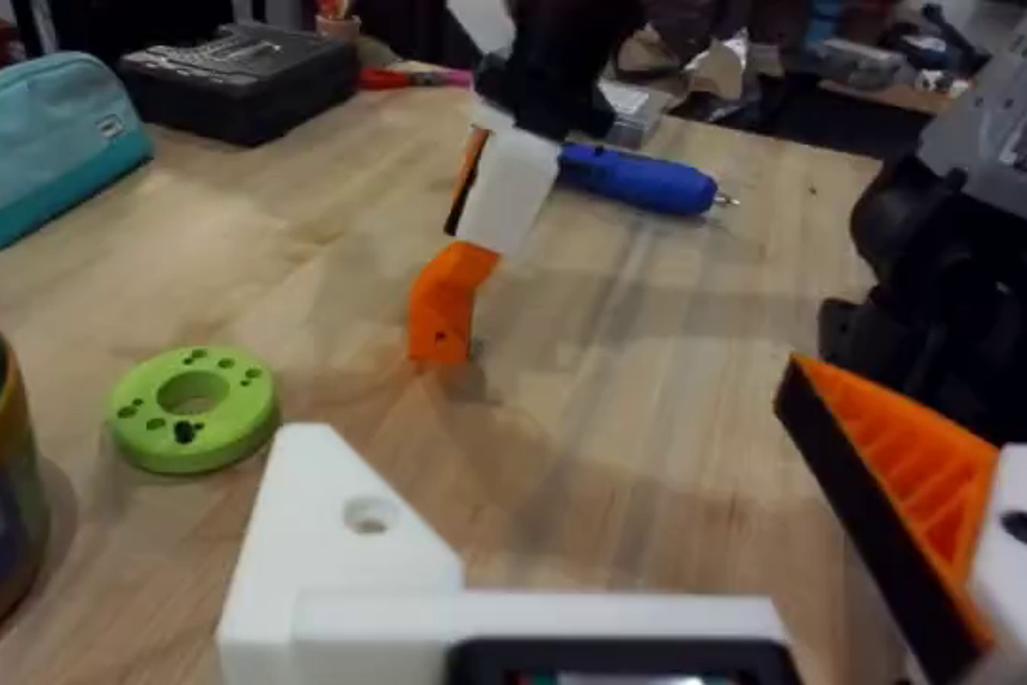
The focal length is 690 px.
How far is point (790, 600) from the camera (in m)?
0.33
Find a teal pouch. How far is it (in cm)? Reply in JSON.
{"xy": [0, 141], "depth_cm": 51.5}
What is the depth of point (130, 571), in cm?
31.5
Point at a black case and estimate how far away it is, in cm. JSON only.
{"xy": [240, 78], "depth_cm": 68.3}
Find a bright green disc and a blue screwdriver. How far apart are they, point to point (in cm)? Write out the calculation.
Bright green disc: at (194, 404), depth ~ 40.1 cm
Blue screwdriver: at (638, 176), depth ~ 64.9 cm
Gap in the image plane ~ 37.4 cm
Depth gap = 64.9 - 40.1 = 24.8 cm
Straight-line distance = sqrt(gap in the image plane**2 + depth gap**2) = sqrt(37.4**2 + 24.8**2) = 44.9 cm
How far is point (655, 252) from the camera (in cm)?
59.8
